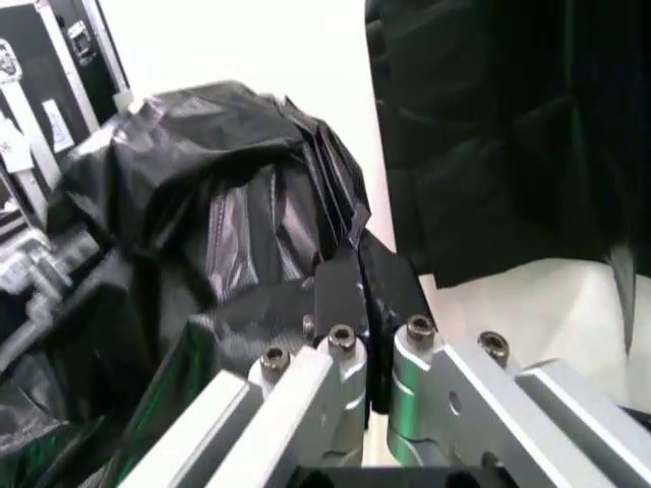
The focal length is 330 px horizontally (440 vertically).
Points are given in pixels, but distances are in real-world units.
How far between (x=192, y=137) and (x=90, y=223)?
10.7 cm

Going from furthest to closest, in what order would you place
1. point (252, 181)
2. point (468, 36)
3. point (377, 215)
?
1. point (377, 215)
2. point (468, 36)
3. point (252, 181)

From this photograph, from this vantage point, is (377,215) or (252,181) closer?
(252,181)

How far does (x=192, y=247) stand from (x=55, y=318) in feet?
0.398

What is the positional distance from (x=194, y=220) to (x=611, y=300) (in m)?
0.440

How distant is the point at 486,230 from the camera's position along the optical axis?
0.366 meters

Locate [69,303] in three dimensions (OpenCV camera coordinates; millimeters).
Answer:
(-166, 28, 216)

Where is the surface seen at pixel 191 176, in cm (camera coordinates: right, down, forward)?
(-6.3, -2.6, 16.0)

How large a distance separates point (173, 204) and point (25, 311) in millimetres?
133

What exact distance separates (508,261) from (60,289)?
1.372ft

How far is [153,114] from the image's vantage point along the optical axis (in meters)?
0.175

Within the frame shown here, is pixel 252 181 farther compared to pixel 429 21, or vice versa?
pixel 429 21

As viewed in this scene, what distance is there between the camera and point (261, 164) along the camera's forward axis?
0.517 feet

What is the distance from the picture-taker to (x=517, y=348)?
1.476 feet

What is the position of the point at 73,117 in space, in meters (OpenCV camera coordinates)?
(-0.767, -0.301, 1.012)

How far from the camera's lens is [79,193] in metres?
0.195

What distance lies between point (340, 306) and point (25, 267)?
22.5 centimetres

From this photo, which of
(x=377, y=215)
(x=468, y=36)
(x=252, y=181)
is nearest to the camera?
(x=252, y=181)

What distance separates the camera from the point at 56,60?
0.973 metres

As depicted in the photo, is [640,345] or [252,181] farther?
[640,345]

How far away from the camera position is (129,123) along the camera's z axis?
0.585 ft

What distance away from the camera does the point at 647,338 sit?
14.11 inches

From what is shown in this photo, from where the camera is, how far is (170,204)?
16.6 cm
